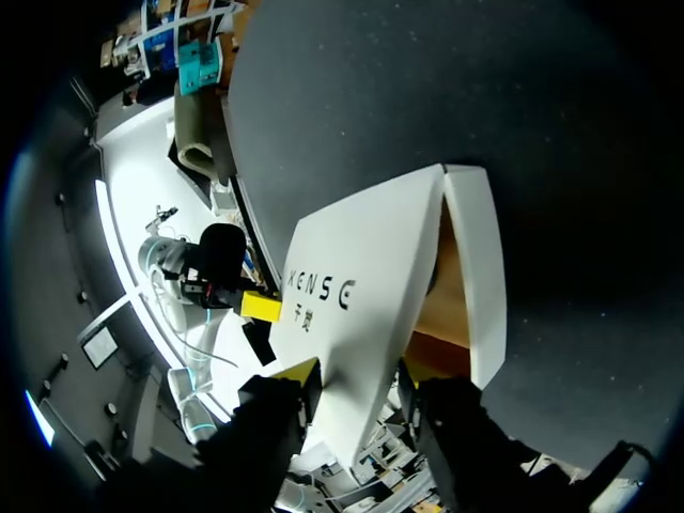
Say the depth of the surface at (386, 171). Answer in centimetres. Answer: 16.1
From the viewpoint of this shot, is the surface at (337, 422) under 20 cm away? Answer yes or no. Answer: Yes
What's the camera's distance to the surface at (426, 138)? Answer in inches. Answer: 4.6
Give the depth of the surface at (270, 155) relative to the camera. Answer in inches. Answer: 13.5
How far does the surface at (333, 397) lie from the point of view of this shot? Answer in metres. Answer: 0.109
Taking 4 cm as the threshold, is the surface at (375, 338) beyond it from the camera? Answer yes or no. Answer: Yes
